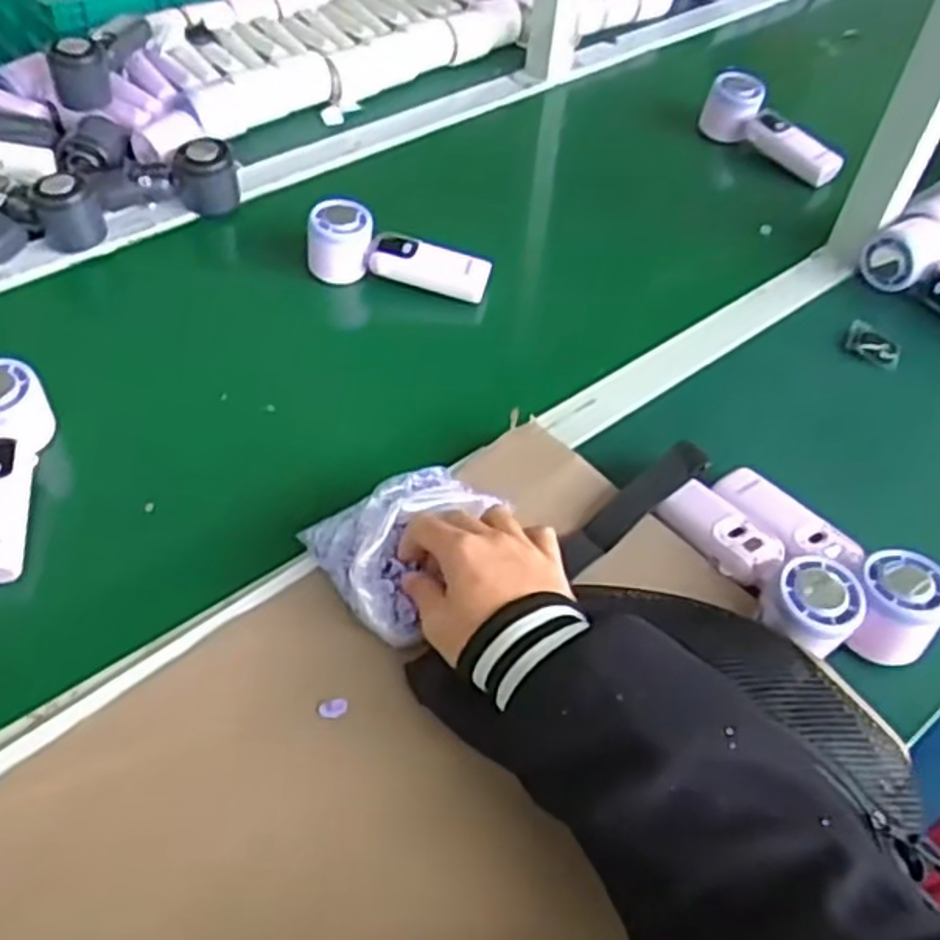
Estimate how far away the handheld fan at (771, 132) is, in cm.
97.5
